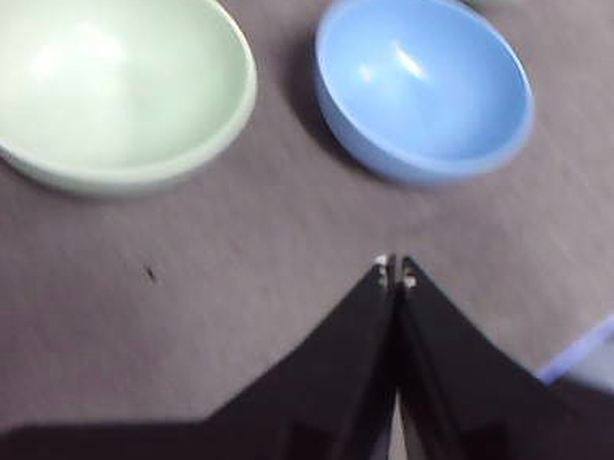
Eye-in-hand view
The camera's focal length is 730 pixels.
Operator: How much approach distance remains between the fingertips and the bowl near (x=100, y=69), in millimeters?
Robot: about 281 millimeters
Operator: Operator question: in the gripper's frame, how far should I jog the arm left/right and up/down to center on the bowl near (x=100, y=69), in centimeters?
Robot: 16.5 centimeters to the left, 3.7 centimeters down
